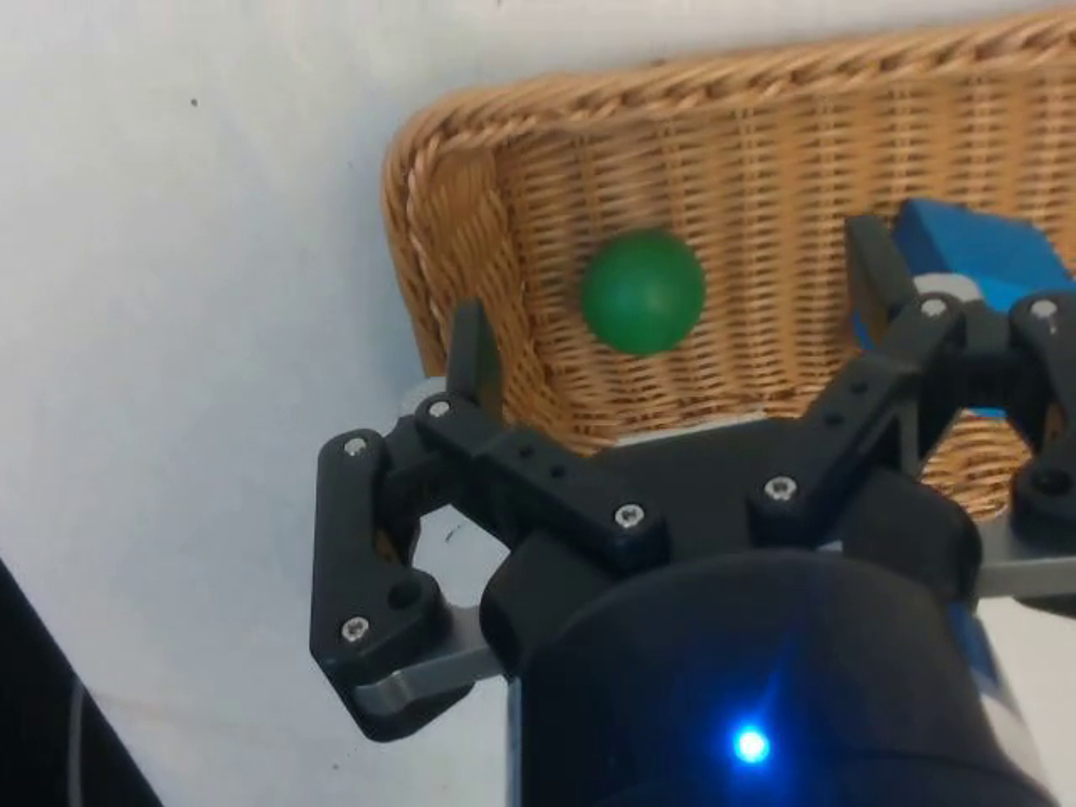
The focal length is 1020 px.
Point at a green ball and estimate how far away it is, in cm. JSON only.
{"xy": [644, 291], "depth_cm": 34.7}
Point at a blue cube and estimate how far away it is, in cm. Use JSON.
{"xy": [982, 253], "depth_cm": 33.4}
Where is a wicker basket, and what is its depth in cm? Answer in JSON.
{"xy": [755, 152], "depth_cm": 35.0}
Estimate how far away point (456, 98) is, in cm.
28.7
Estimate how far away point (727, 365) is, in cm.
40.5
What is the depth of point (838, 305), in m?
0.388
